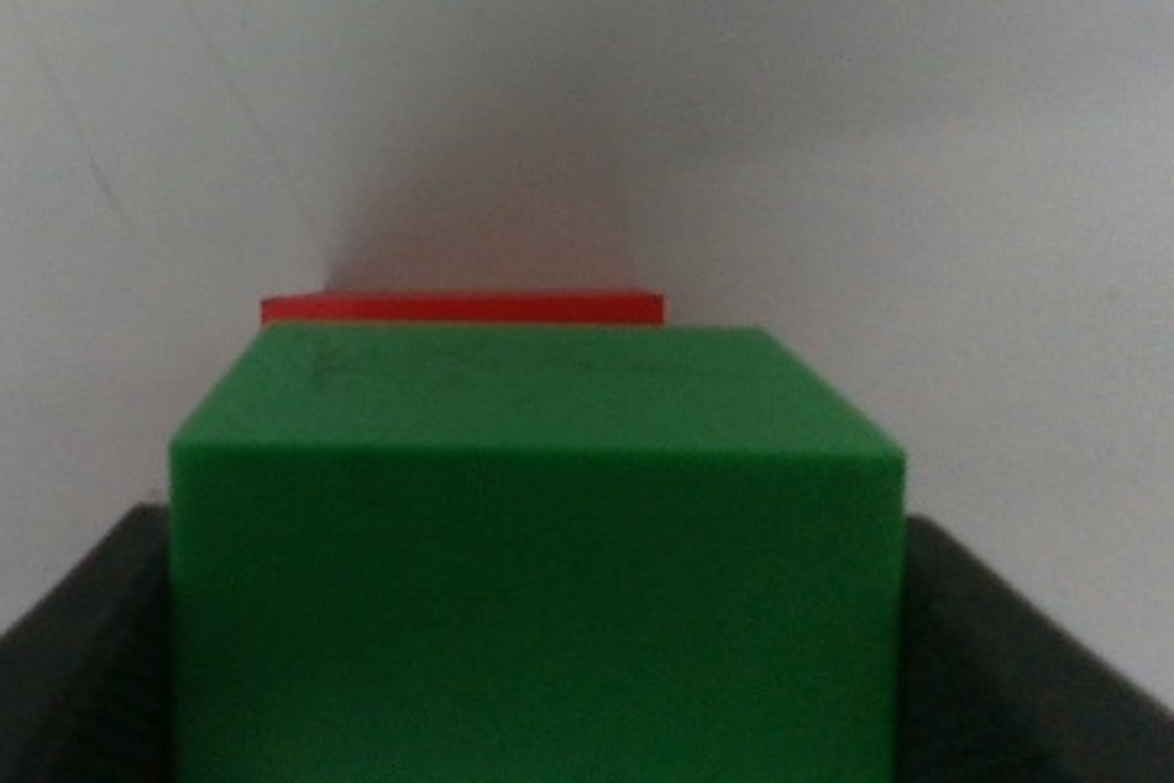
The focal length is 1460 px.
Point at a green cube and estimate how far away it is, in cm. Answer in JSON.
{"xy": [541, 535], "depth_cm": 10.9}
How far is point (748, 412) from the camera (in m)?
0.13
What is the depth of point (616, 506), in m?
0.11
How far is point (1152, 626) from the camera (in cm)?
22.0
